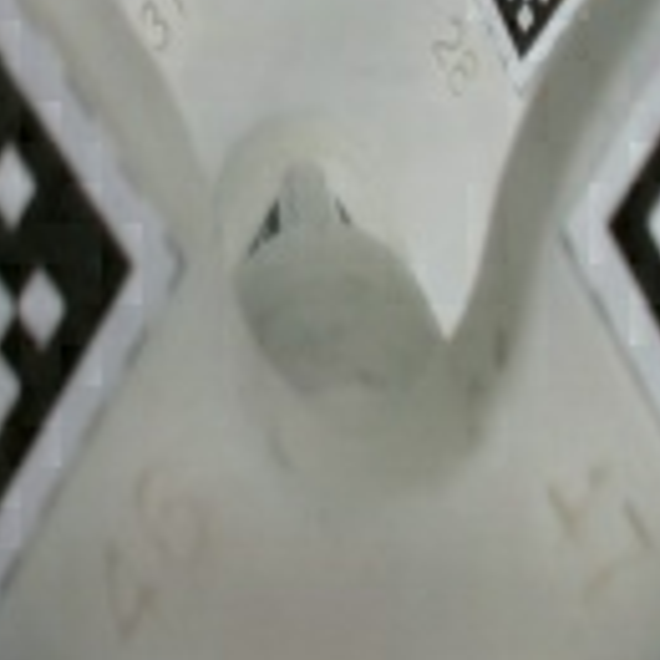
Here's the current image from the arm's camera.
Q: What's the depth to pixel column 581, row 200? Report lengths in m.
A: 0.052 m, roughly.
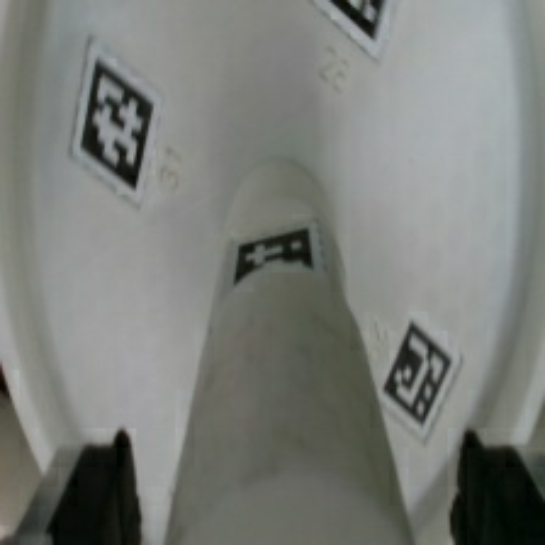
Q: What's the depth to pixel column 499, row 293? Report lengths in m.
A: 0.147 m, roughly.
